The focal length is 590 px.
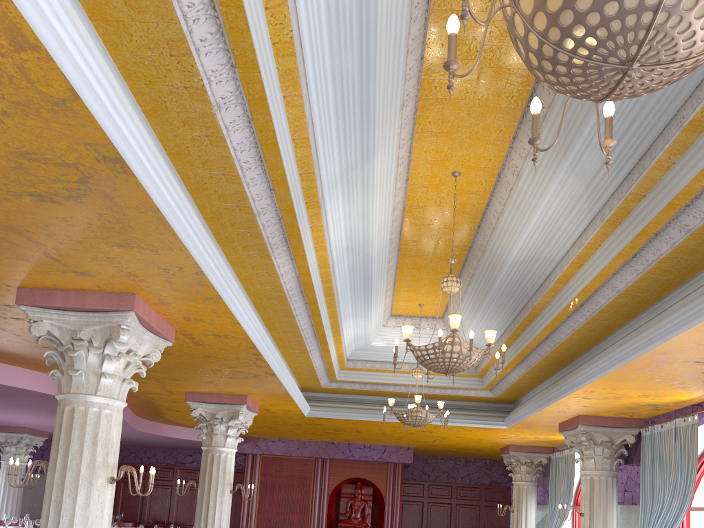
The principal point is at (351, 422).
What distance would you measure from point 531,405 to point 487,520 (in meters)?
9.33

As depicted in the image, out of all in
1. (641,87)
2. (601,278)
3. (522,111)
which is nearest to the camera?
(641,87)

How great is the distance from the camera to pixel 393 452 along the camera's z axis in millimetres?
16376

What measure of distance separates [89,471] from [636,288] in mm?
5364

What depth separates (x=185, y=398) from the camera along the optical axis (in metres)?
9.80

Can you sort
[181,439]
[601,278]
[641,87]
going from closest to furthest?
[641,87]
[601,278]
[181,439]

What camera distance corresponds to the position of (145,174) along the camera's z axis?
10.5 feet

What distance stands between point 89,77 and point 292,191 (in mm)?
2168

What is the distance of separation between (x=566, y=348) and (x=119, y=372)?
5556 mm

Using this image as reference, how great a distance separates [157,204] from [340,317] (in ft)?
17.2

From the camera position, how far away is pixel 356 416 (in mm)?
11702

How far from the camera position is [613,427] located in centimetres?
965

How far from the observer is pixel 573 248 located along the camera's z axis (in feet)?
19.1

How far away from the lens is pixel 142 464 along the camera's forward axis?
61.6 feet

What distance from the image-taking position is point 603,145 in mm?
2218

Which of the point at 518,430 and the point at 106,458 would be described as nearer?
the point at 106,458

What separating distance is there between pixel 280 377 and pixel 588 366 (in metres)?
4.03

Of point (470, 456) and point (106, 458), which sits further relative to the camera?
point (470, 456)

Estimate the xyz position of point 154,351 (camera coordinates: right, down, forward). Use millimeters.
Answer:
(-1970, -704, 5868)

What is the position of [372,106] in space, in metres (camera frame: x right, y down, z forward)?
(0.15, -2.31, 4.30)

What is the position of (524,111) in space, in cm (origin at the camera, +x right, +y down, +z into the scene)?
(145, -260, 494)

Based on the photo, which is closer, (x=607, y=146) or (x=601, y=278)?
(x=607, y=146)

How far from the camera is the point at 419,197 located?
21.2 feet
